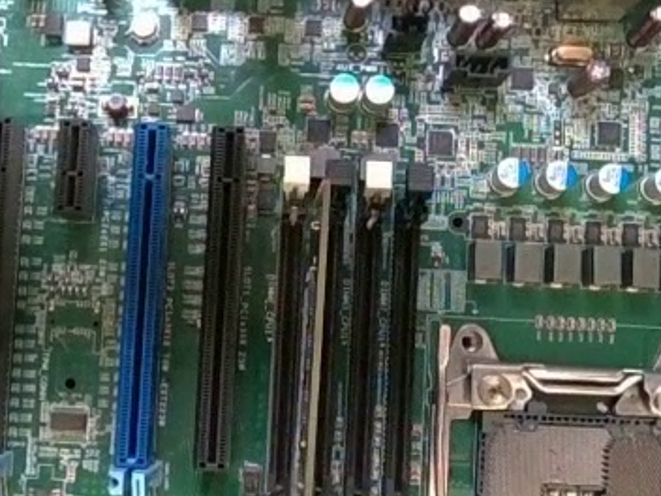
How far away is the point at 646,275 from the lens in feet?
0.668

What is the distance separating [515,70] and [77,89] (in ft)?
0.394

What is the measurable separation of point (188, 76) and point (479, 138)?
0.267ft

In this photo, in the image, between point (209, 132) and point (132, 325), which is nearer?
point (132, 325)

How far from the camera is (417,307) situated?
7.93 inches

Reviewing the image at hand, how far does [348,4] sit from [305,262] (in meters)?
0.069

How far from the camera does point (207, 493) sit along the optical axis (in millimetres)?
189

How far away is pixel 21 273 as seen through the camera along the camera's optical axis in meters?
0.192

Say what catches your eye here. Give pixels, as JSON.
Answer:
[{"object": "ram", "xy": [314, 350]}]

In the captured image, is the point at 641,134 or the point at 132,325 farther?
the point at 641,134

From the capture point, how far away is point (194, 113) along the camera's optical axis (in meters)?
0.203

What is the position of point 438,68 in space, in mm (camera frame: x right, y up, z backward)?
(29, 49, -213)

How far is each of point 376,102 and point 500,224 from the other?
4.7cm

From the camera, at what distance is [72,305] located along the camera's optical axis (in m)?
0.193

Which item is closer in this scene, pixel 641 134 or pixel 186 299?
pixel 186 299

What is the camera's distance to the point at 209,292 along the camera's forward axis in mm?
187

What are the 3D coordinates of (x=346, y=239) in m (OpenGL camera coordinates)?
(0.004, 0.002, -0.200)

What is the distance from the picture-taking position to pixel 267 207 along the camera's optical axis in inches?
7.93
